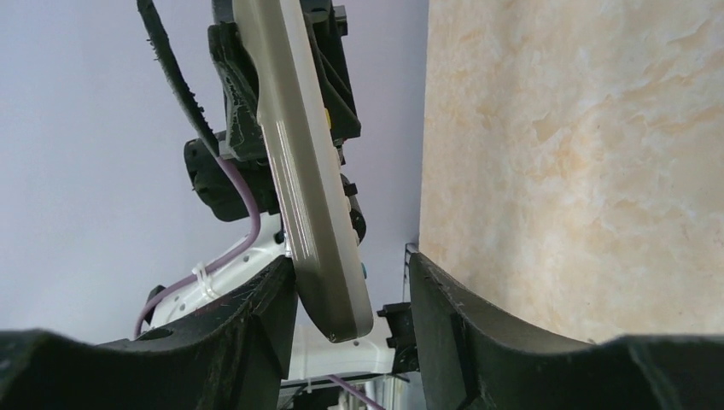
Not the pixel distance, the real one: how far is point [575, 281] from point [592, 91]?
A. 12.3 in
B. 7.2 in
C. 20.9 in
B
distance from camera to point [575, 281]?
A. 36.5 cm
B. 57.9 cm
A
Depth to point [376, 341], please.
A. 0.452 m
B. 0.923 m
A
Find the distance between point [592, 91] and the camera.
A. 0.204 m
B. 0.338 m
B
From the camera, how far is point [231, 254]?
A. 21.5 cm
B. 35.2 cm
B
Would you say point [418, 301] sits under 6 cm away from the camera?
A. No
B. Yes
A
